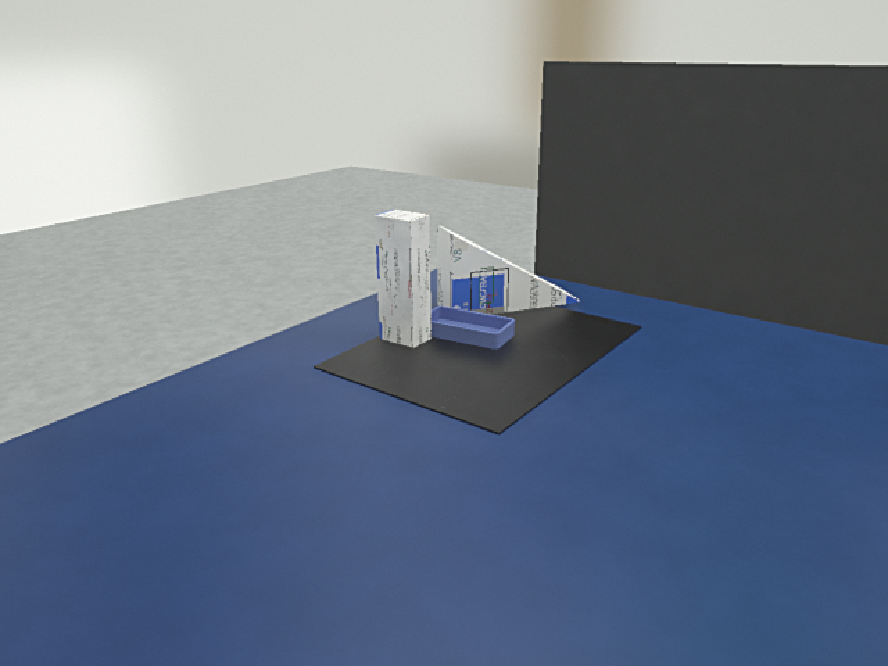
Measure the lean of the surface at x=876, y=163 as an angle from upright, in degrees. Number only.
0
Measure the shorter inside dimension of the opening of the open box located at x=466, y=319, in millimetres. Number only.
46
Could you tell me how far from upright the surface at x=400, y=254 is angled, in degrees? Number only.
0
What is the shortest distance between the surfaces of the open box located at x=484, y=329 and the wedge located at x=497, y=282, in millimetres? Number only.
9
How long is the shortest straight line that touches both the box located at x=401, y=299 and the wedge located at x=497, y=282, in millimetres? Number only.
66
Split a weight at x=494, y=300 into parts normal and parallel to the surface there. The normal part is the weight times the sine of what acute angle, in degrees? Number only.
0
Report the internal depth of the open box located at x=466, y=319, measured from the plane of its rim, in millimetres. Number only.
15
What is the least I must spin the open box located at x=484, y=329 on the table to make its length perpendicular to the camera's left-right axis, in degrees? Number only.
62
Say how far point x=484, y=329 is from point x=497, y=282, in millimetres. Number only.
74
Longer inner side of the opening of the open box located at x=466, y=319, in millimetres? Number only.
95
